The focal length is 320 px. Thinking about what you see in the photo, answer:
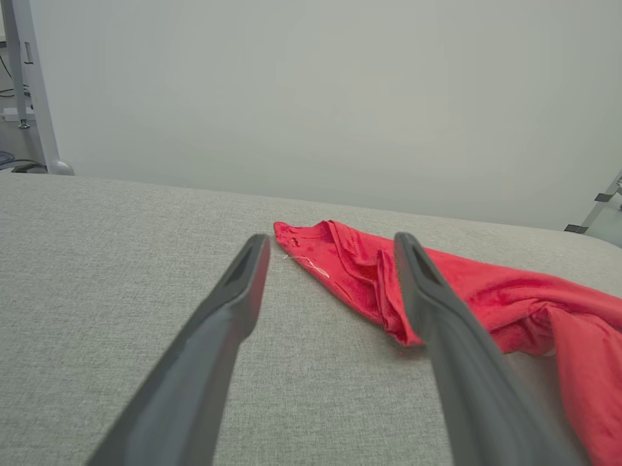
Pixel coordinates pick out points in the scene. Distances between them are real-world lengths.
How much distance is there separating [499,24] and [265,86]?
405 millimetres

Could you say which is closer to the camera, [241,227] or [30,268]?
[30,268]

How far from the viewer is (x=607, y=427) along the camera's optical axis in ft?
0.612

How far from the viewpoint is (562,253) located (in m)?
0.452

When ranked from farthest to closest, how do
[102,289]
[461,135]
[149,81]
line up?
[461,135], [149,81], [102,289]

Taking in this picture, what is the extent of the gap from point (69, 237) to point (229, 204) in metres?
0.161

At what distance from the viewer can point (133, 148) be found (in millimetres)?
602

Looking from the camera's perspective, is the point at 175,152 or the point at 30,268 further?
the point at 175,152

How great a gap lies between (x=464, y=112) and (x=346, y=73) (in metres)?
0.238

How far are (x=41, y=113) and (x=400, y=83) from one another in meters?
0.654

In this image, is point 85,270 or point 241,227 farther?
point 241,227

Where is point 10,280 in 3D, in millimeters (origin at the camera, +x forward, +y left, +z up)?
(231, 223, -35)

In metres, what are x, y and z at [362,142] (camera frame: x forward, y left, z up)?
(0.608, -0.100, 0.177)

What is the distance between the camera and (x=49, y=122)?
569 mm

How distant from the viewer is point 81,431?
165 mm

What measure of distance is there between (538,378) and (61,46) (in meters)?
0.770

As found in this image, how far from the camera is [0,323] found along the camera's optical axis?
0.664 feet

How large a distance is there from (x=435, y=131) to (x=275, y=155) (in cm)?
31.4

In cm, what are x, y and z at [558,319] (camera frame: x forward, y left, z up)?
(22.6, -18.2, -6.4)

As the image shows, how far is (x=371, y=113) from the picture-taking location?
575 mm

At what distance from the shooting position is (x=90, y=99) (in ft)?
1.799

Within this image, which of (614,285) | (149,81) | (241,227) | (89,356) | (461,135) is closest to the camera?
(89,356)

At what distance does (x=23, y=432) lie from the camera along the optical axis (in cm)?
15.9
